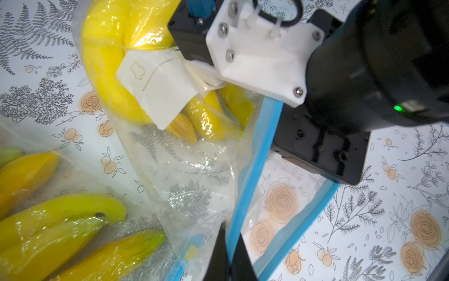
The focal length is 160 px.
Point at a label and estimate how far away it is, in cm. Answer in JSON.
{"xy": [152, 73], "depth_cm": 12.6}
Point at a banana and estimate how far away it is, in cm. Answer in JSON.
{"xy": [111, 262], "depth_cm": 12.7}
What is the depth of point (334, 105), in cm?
8.9
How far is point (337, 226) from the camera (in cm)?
18.3
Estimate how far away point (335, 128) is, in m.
0.099
